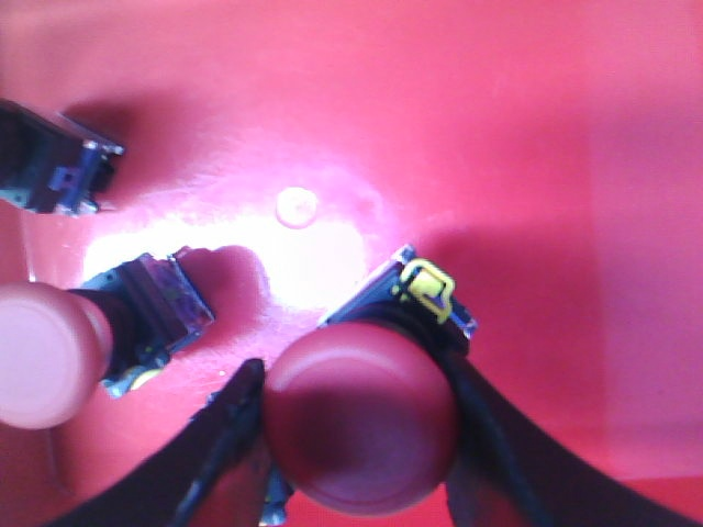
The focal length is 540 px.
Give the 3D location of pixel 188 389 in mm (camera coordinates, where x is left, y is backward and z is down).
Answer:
(62, -212, 54)

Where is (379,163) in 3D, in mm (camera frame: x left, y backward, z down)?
(-12, -197, -32)

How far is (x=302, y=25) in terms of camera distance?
0.198 metres

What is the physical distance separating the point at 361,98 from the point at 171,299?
0.323 ft

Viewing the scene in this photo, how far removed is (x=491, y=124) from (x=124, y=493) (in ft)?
0.536

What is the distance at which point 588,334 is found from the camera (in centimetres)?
19.0

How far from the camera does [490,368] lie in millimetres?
196

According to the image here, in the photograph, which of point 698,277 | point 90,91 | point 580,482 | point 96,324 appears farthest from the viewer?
point 90,91

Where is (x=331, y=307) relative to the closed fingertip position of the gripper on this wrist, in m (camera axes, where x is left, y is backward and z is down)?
(0.009, -0.086, -0.011)

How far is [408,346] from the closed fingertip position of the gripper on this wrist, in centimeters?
2.9

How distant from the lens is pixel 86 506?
66 mm

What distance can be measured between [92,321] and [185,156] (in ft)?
0.285

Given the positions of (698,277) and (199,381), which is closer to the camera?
(698,277)

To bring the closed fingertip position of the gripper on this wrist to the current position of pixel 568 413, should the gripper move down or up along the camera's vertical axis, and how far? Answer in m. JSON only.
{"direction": "down", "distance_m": 0.026}

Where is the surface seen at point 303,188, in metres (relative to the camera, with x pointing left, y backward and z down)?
(0.016, -0.201, -0.023)

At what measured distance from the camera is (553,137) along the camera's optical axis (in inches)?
7.42

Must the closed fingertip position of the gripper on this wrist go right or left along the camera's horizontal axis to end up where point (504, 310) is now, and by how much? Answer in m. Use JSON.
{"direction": "right", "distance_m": 0.053}

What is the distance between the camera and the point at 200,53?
20.3 centimetres

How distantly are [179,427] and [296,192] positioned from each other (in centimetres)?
10.3

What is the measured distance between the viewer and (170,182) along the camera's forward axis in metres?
0.208

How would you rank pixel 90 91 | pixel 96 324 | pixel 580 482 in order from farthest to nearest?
pixel 90 91 → pixel 96 324 → pixel 580 482

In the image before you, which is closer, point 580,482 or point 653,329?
point 580,482

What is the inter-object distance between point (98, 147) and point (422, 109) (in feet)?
0.379

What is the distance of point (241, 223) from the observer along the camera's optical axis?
20.5cm

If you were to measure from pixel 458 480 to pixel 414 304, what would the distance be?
0.040 m

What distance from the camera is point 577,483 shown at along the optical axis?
0.068m

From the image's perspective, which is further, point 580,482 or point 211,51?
point 211,51
